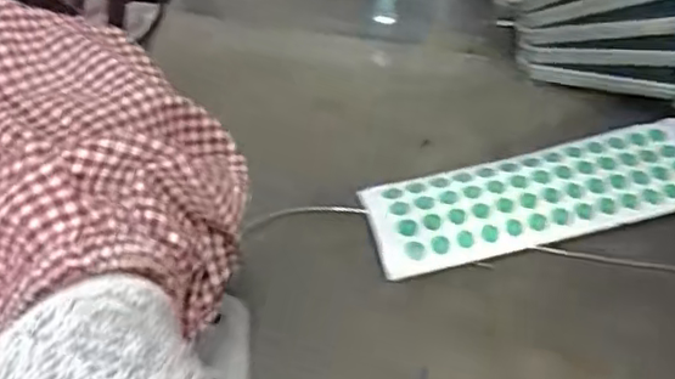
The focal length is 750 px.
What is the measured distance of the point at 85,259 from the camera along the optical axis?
0.665 feet

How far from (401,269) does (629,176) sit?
13.5cm

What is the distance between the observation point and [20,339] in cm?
18.6

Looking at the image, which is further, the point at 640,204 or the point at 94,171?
the point at 640,204

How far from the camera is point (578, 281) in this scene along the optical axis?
1.181ft

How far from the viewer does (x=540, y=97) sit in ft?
1.532

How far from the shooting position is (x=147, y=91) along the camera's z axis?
0.824 ft

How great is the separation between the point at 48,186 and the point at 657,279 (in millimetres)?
287

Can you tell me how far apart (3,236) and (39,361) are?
42mm

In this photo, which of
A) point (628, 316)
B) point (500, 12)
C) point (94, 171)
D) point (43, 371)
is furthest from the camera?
point (500, 12)

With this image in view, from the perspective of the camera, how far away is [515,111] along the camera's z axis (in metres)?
0.458

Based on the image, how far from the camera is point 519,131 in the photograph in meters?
0.448

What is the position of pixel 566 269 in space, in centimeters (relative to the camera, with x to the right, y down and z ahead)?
(11.4, 4.0, 36.4)

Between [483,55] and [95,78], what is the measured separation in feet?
0.967

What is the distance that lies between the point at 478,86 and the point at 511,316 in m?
0.173

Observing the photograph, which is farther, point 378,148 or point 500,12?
point 500,12

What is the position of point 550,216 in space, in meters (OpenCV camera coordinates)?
(0.108, 0.014, 0.372)

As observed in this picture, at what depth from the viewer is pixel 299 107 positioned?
17.56 inches

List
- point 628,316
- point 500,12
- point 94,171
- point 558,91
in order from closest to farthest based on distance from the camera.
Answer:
1. point 94,171
2. point 628,316
3. point 558,91
4. point 500,12

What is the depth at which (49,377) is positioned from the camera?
0.591 feet

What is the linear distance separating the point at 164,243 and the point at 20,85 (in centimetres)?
7.2

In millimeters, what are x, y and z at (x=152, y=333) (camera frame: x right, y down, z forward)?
(-46, 36, 194)
